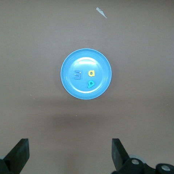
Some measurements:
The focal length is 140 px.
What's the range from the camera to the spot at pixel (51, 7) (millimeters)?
The camera is 531 millimeters from the spot at pixel (51, 7).
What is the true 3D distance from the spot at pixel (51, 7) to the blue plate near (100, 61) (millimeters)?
275 millimeters or so.
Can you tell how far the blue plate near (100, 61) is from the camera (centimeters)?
55.8 centimeters, roughly.
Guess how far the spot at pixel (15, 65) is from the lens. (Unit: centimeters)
About 54.8 centimeters from the camera.
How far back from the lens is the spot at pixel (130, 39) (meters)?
Estimated at 0.567 meters.
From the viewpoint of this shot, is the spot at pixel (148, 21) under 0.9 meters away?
Yes.
